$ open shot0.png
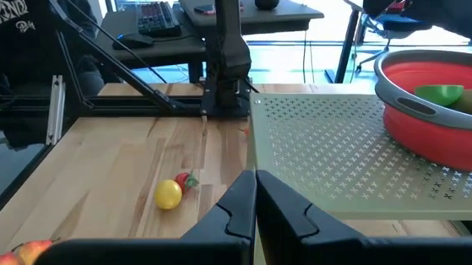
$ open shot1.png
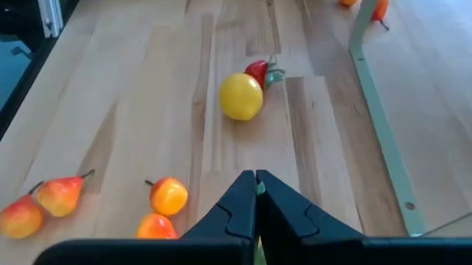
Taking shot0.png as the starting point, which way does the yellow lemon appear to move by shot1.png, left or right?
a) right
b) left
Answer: a
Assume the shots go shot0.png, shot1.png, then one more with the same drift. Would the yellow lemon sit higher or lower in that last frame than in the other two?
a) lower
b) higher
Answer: b
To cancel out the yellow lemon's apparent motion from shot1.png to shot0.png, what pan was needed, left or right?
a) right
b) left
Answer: b
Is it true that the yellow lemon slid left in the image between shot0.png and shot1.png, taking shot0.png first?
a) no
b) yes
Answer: a
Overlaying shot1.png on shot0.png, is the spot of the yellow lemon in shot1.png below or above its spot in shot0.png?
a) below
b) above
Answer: b
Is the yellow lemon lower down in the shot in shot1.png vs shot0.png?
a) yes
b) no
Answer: b
